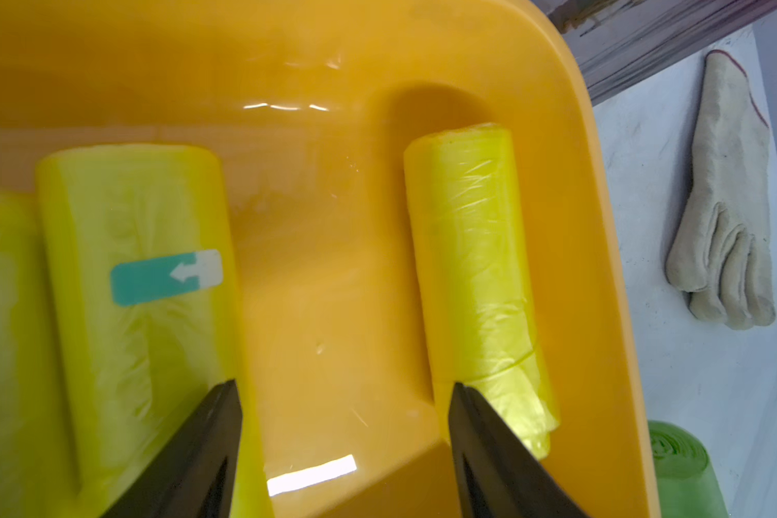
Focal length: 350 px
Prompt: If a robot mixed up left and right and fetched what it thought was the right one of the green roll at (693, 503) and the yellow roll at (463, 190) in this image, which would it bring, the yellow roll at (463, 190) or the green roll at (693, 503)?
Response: the yellow roll

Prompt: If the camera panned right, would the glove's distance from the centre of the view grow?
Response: no

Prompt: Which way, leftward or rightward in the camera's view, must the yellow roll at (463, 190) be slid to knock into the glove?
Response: rightward

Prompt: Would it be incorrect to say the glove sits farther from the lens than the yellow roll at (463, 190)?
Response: no

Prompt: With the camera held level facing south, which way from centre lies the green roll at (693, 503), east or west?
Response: west

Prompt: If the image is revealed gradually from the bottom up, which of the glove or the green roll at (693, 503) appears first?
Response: the green roll

